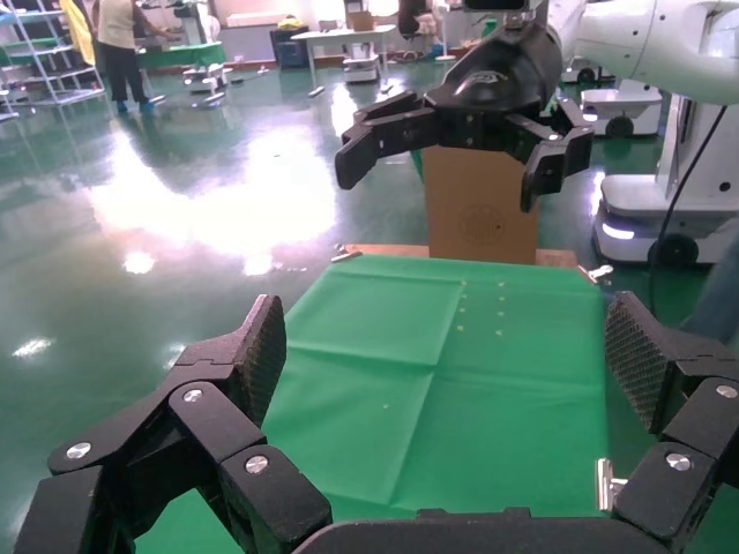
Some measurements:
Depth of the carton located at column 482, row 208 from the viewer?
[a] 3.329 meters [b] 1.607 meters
b

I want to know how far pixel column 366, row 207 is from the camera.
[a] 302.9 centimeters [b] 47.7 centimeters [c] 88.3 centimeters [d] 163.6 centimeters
a

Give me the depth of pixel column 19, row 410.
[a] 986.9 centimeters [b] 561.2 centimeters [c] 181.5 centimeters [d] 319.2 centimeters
c

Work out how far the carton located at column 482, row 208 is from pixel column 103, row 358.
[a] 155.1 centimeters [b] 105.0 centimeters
a

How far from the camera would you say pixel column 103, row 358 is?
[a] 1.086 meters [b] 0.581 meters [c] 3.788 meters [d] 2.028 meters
d

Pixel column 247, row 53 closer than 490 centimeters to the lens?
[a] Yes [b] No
b

